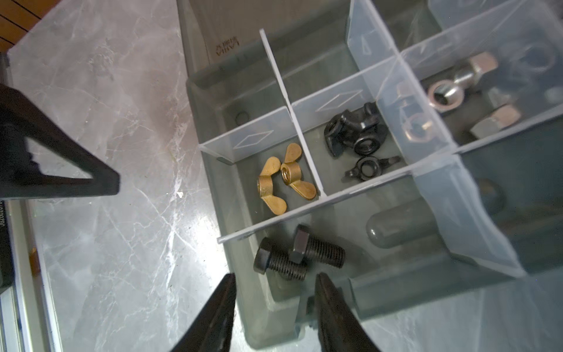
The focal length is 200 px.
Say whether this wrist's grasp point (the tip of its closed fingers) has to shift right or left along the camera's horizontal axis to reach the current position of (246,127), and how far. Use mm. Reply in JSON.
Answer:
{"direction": "left", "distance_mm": 19}

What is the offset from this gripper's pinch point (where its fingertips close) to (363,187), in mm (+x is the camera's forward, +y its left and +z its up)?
(20, -52, 42)

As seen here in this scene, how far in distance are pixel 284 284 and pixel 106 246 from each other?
206 millimetres

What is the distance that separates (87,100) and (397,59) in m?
0.37

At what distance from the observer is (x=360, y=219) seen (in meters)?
0.16

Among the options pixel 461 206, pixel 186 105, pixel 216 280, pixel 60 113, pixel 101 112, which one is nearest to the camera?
pixel 461 206

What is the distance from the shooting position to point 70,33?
306 millimetres

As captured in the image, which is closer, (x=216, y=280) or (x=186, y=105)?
(x=216, y=280)

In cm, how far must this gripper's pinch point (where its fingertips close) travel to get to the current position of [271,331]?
5.8

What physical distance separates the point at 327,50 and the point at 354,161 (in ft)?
0.34

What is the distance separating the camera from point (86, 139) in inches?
10.20

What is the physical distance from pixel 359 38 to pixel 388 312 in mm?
181

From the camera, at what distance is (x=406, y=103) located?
12.9 centimetres

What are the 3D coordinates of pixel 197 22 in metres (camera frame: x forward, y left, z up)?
(0.242, 0.095, 0.170)

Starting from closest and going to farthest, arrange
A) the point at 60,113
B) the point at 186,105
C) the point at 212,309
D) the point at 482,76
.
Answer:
the point at 212,309, the point at 482,76, the point at 186,105, the point at 60,113

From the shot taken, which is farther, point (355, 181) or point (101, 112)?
point (101, 112)

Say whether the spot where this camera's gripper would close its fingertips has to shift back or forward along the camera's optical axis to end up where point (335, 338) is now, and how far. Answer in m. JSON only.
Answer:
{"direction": "back", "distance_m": 0.027}

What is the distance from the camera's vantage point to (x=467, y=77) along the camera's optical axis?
0.480 feet

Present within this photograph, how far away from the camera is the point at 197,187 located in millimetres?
206

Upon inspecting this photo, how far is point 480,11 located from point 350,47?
86mm

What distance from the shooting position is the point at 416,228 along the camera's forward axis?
15.0 cm

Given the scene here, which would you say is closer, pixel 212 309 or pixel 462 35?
pixel 212 309

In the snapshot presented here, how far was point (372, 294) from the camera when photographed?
0.12m

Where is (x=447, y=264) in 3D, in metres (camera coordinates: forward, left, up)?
(0.130, -0.114, -0.058)

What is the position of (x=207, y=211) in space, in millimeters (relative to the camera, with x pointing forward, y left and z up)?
(199, 68, -38)

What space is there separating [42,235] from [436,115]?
0.42m

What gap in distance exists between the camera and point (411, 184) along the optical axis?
0.16 meters
